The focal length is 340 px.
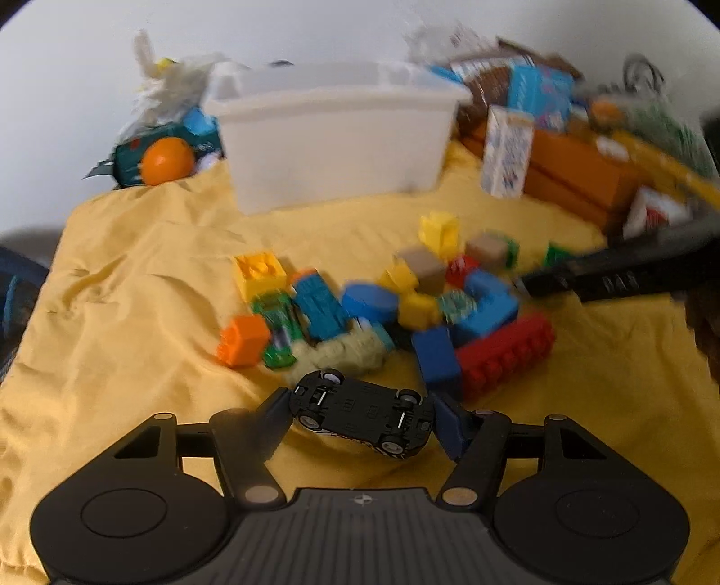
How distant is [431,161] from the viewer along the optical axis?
1.143ft

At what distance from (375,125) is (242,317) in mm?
238

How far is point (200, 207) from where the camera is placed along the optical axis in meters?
0.337

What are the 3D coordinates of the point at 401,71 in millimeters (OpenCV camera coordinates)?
(57, -345, 373)

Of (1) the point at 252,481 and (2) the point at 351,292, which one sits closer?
(1) the point at 252,481

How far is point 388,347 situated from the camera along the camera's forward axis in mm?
189

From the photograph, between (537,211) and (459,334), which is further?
(537,211)

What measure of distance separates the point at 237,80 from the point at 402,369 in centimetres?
40.8

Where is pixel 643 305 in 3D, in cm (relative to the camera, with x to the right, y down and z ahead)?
(26.4, -1.2, 22.9)

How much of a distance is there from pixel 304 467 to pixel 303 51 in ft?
2.474

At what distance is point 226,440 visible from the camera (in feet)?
0.263

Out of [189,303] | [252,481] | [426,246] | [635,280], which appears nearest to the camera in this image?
[252,481]

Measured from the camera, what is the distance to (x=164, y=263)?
26.1cm

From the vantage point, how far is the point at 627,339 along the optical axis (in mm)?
202

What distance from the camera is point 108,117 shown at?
1.524 ft

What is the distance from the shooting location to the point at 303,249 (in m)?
0.281

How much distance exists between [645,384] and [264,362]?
10.21 inches

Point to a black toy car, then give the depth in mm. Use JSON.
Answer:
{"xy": [360, 412], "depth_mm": 139}
